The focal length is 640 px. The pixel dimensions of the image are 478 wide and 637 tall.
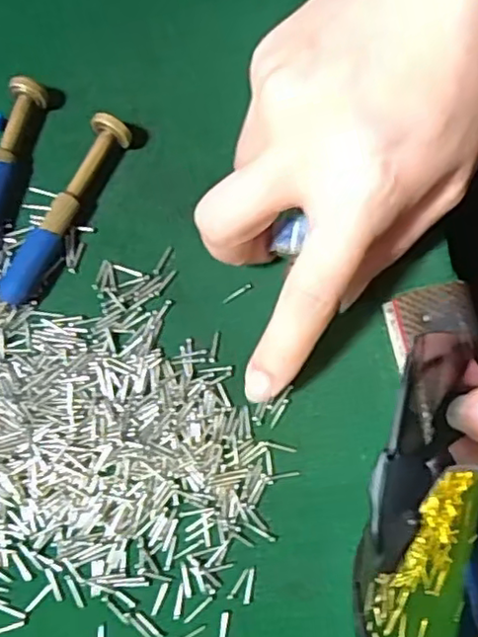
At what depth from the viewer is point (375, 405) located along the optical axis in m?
0.23

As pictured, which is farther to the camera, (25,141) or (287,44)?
(25,141)

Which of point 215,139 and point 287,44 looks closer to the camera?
point 287,44

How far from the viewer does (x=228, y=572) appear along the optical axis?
0.707 ft

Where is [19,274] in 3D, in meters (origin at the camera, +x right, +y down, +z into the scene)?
(-0.079, -0.016, 0.231)

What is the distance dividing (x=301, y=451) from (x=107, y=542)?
2.93 inches

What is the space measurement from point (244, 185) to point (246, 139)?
2.1 centimetres

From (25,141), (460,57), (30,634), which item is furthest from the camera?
(25,141)

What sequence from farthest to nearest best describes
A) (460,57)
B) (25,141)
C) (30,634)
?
(25,141)
(30,634)
(460,57)

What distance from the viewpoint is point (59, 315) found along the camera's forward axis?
9.33 inches

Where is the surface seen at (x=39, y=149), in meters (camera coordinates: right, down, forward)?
(-0.078, -0.066, 0.255)

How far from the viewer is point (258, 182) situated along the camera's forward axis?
0.658 feet

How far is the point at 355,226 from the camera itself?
0.19 meters

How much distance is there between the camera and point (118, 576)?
0.702 feet

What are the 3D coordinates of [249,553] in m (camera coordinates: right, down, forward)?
(0.004, 0.081, 0.218)

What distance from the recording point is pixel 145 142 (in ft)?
0.84

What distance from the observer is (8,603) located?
0.695 ft

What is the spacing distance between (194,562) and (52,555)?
48 mm

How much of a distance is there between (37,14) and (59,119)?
0.05 m

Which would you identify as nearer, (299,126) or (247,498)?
(299,126)

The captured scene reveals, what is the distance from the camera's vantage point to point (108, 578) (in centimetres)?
21.4

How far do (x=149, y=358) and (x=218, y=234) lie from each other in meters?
0.06
